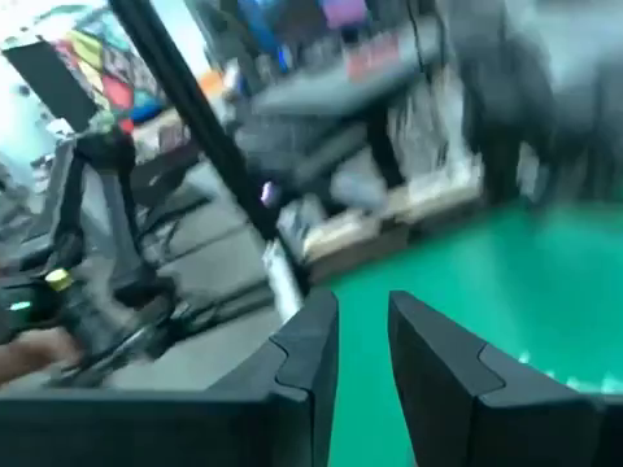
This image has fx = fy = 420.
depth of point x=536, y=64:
0.400 m.
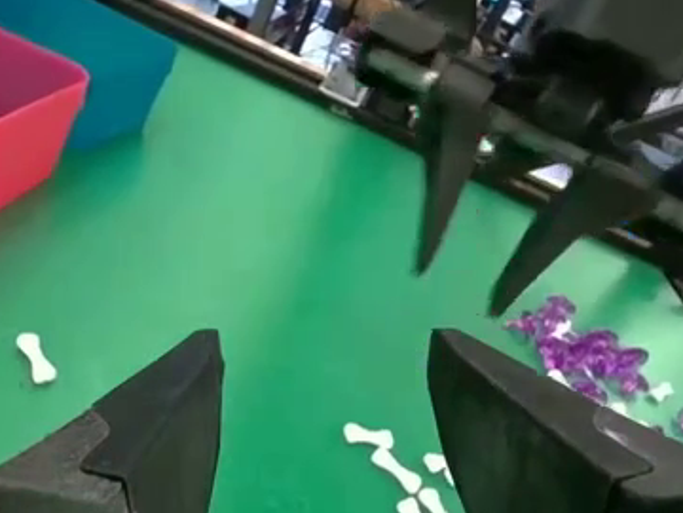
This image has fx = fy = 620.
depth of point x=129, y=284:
0.326 m.
